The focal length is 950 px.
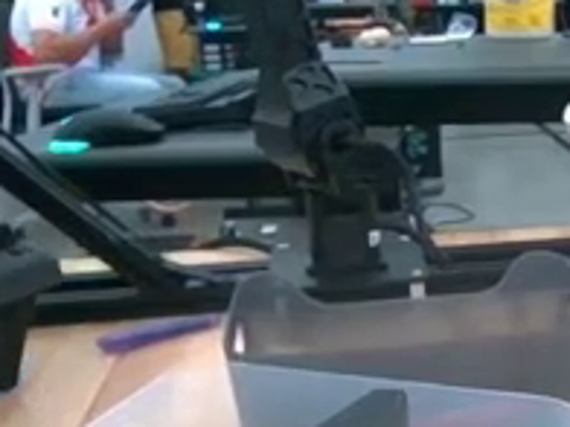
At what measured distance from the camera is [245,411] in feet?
1.549

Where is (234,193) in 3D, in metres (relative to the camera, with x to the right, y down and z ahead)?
(-0.050, -0.022, 1.098)

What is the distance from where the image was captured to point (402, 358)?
476mm

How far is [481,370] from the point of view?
468mm

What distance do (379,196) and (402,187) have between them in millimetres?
23

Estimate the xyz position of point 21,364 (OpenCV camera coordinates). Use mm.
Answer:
(-175, 106, 706)

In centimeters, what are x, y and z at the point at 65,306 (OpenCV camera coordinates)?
(-16.1, 7.3, 78.1)

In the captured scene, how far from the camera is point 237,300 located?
0.517m

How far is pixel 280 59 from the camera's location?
70.9 cm

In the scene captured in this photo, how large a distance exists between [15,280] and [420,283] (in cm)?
29.4

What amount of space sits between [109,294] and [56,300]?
40mm

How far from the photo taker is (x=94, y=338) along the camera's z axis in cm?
74.3

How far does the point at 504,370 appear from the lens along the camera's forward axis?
0.466 meters

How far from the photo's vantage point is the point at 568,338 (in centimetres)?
45.8

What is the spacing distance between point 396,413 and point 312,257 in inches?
26.18

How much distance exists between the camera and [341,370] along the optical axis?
0.488m
